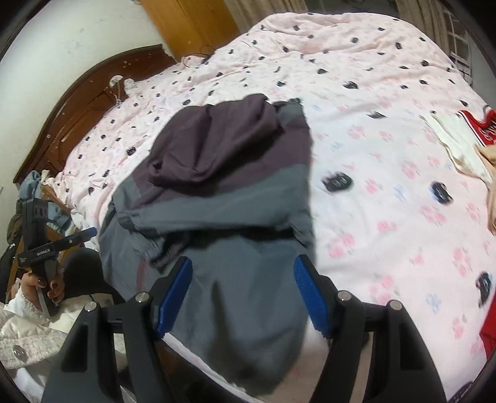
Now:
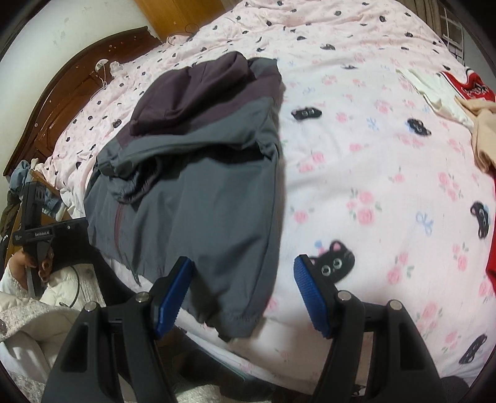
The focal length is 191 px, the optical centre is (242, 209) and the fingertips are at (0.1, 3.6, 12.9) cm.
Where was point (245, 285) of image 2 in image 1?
[274, 360]
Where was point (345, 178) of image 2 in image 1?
[371, 264]
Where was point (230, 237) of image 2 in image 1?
[265, 325]
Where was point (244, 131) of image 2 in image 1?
[279, 212]
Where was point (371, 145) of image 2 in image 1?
[398, 222]
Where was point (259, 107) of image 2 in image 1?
[294, 181]
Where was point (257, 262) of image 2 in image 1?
[287, 343]
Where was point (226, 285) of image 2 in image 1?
[257, 359]
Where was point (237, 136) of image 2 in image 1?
[272, 218]
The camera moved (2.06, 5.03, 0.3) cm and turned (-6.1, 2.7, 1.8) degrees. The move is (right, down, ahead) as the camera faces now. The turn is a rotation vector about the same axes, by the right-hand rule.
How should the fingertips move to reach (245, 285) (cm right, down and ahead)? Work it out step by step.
Same point in image 1: (274, 360)
Lens distortion: too large to triangulate
Estimated depth ~ 12.1 cm
Right of the camera ~ 0.2 cm
Down from the camera ~ 5.1 cm
From the fingertips = (right, down, depth) - fingertips = (0.2, 5.1, 12.1) - (0.1, 3.6, 12.9) = (0.1, 1.5, -0.8) cm
Is that point where the fingertips would close? maybe
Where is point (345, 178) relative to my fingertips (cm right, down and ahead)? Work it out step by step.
Same point in image 1: (371, 264)
Lens distortion: too large to triangulate
Estimated depth ~ 13.0 cm
Right of the camera ~ 7.9 cm
Down from the camera ~ -2.3 cm
From the fingertips = (right, down, depth) - fingertips = (7.9, -2.3, 13.0) - (0.1, 3.6, 12.9) = (7.8, -5.9, 0.1) cm
Is that point where the fingertips would close? no
